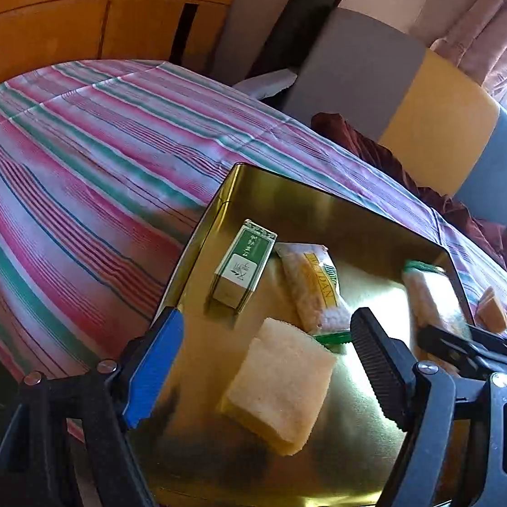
Suppose the left side of the image were blacked out. Would the part of the gold tray at <363, 217> be hidden?
a: no
b: yes
a

Consider two claims. First: the cracker packet at <313, 285> is farther from the lens than the pale yellow sponge. Second: the pale yellow sponge is farther from the lens than the cracker packet at <313, 285>. Which one is correct, the first claim or the second claim?
a: the first claim
b: the second claim
a

To move the gold tray at <363, 217> toward the frame edge it is already nearest, should the wrist yaw left or right?
a: right
b: left
b

If the pale yellow sponge were moved to exactly where the cracker packet at <313, 285> is, would it look bigger in the photo?
a: yes
b: no
b

